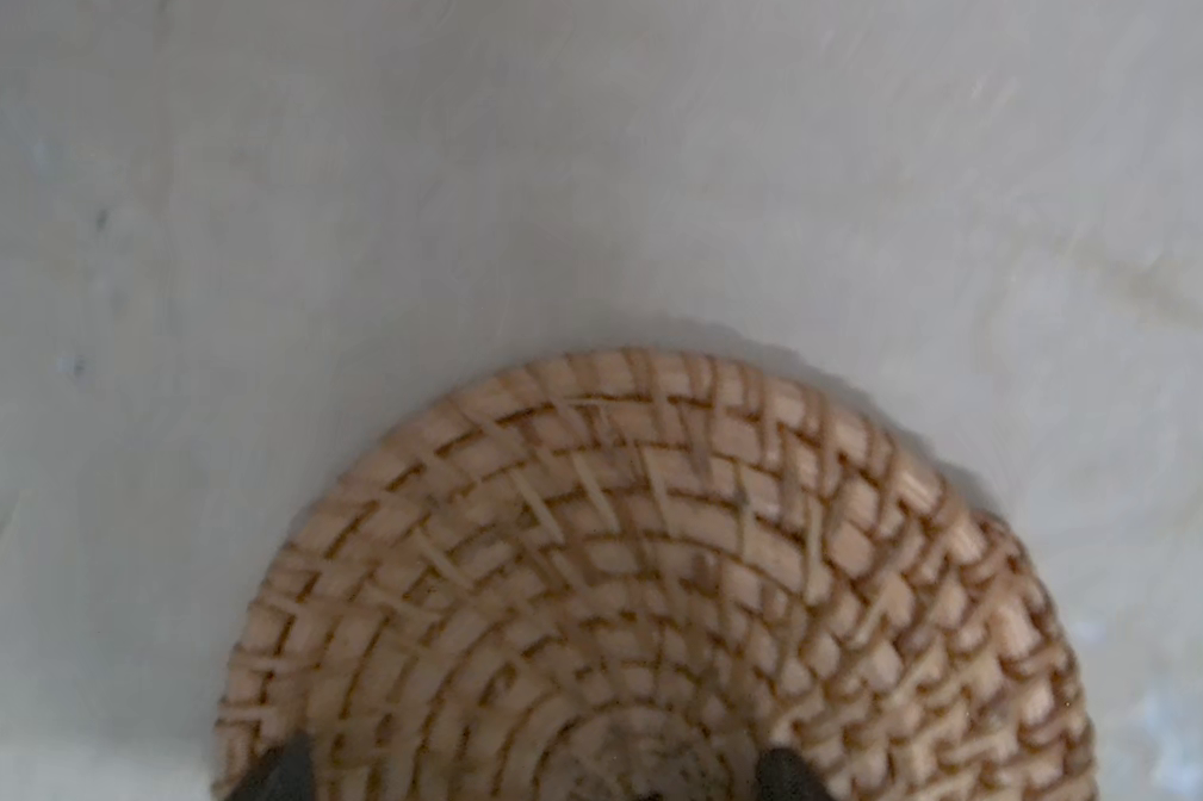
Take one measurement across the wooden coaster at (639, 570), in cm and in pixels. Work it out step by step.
Real size ≈ 9.9 cm
Edge pixels: (221, 716), (1084, 709)
Size in pixels = √((1084 - 221)² + (716 - 709)²) = 863 px
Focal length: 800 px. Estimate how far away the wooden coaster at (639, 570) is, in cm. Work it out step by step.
Distance from the camera = focal length · real size / size in pixels = 800 · 9.9 / 863 = 9.2 cm
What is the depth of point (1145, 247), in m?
0.090
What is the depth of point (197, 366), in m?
0.098
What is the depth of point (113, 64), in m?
0.096
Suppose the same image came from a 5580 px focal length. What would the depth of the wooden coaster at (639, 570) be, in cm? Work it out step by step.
Distance from the camera = focal length · real size / size in pixels = 5580 · 9.9 / 863 = 64.0 cm
